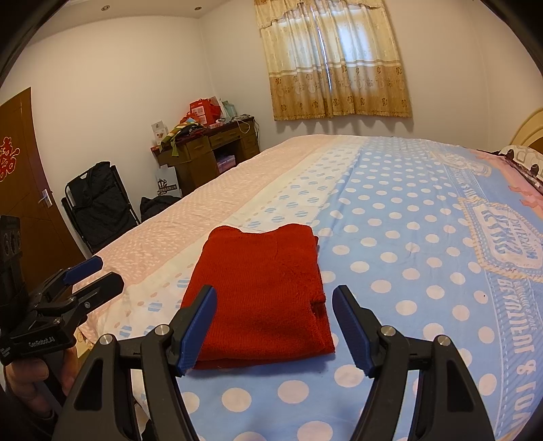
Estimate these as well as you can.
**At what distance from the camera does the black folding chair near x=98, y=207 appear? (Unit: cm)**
Depth: 130.7 cm.

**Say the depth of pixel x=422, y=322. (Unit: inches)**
It's 7.8 in away.

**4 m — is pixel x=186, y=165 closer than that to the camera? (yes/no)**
yes

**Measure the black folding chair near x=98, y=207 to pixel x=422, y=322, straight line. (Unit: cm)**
That's roughly 204.2 cm.

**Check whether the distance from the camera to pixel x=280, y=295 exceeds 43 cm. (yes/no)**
no

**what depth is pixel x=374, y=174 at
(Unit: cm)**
It's 61.2 cm away.

